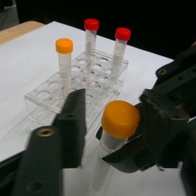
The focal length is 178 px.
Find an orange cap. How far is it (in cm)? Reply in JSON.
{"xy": [120, 119], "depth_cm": 9.8}
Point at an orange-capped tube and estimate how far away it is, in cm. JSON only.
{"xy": [64, 57], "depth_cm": 22.0}
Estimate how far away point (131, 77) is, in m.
0.390
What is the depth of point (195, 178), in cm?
6.0
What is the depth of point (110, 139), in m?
0.108
